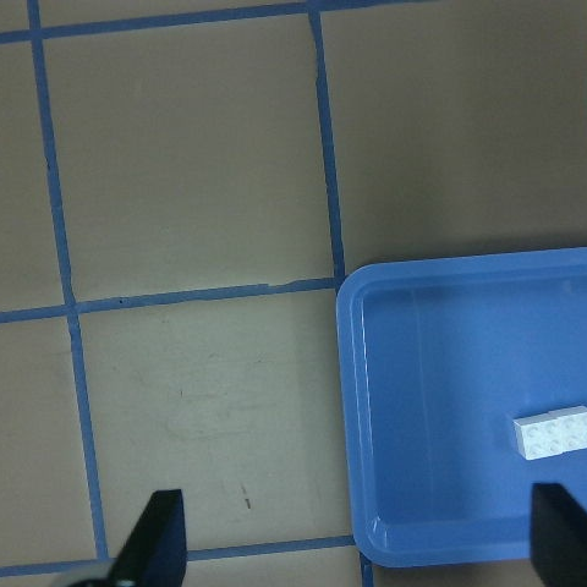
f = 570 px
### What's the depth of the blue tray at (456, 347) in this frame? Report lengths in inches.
19.9 in.

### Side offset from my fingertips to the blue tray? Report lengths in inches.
4.6 in to the right.

